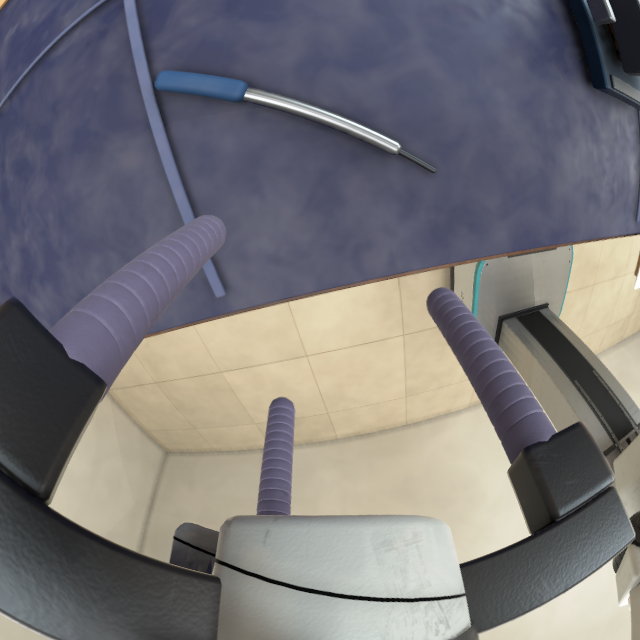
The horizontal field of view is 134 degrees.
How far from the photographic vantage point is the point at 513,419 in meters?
0.062

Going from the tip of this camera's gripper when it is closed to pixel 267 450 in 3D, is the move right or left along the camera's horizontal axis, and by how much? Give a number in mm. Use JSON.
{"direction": "left", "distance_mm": 25}

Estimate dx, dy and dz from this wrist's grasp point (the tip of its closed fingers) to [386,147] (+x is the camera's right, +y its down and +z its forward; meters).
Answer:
(0.048, -0.114, 0.011)

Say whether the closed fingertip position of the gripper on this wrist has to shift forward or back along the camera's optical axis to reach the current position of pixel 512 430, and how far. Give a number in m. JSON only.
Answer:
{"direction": "back", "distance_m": 0.080}

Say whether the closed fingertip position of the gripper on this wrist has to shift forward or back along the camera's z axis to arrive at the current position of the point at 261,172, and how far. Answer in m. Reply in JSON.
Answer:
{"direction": "forward", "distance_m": 0.028}

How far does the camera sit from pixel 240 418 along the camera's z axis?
1511 millimetres

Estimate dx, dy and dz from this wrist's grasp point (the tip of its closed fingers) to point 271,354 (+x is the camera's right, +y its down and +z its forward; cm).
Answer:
(-21.9, 15.9, 109.6)

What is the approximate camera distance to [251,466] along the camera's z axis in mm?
1603

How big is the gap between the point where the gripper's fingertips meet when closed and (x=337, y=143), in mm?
122

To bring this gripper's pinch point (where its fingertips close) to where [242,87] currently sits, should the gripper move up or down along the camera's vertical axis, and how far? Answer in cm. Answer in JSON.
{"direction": "up", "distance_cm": 14.5}

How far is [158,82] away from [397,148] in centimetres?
17.0

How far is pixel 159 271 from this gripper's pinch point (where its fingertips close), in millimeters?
89

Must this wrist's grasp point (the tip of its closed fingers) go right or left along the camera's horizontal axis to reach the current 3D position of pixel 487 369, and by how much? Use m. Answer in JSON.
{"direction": "right", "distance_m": 0.060}

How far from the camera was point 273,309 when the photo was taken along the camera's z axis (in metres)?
1.104

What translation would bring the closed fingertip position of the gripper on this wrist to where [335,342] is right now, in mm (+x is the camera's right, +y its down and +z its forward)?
(73, 100, 1070)

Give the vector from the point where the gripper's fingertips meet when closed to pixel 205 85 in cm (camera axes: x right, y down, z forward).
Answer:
(-6.9, -14.8, -2.4)

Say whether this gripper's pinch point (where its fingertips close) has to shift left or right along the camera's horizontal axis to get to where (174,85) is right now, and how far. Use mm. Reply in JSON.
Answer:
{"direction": "left", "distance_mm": 91}

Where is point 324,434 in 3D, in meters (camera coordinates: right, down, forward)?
(0.028, 0.722, 1.624)
